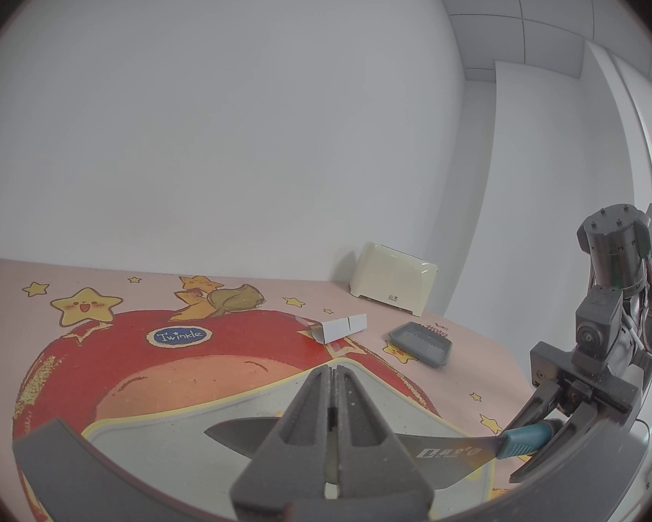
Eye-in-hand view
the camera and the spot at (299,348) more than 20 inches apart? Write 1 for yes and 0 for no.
0
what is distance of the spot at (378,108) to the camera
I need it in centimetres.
Around 53.0 centimetres
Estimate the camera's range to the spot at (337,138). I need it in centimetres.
Around 46.1 centimetres
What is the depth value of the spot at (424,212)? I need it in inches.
Around 45.4 inches
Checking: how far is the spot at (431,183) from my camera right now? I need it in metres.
Around 1.103 metres
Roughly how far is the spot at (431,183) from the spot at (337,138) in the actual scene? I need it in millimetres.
Around 910 millimetres
